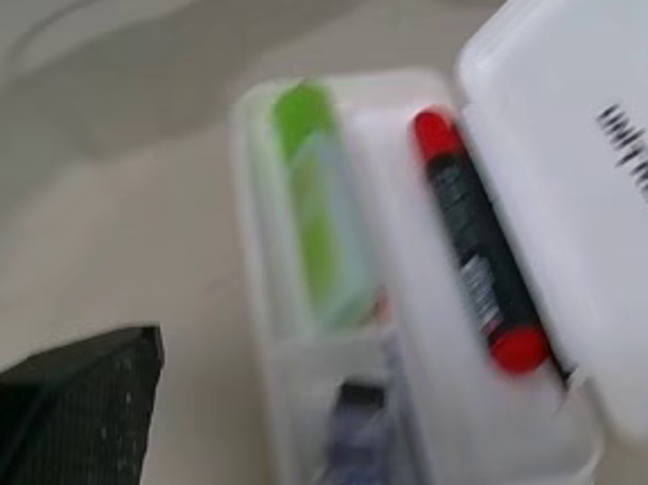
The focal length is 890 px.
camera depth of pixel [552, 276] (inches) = 10
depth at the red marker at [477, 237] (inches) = 11
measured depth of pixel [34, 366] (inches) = 3
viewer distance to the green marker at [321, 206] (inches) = 11
